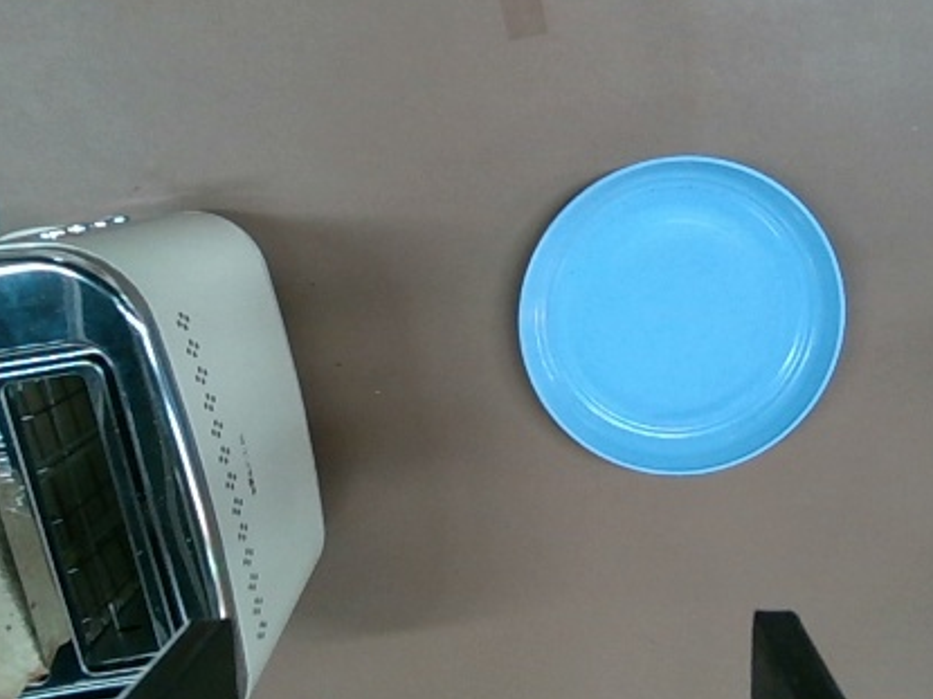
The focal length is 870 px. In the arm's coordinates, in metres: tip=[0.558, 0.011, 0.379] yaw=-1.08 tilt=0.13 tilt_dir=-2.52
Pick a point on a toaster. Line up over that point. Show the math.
Toaster: pixel (100, 455)
Where the gripper would land: (527, 278)
Gap right in the image: about -0.196 m
Gap up in the image: about -0.052 m
Image right, in the arm's axes = (cos(yaw), sin(yaw)) = (cos(-1.08), sin(-1.08)) = (0.471, -0.882)
Image up, in the arm's axes = (-sin(yaw), cos(yaw)) = (0.882, 0.471)
Move = gap right * image right + gap up * image up = -0.196 * (0.471, -0.882) + (-0.052) * (0.882, 0.471) = (-0.138, 0.148) m
Target = tip + move = (0.558, 0.011) + (-0.138, 0.148) = (0.420, 0.159) m
Length of the move = sqrt((-0.138)^2 + 0.148^2) = 0.202 m
Lined up to begin with (within 0.02 m)? 0.202 >= 0.02, so no
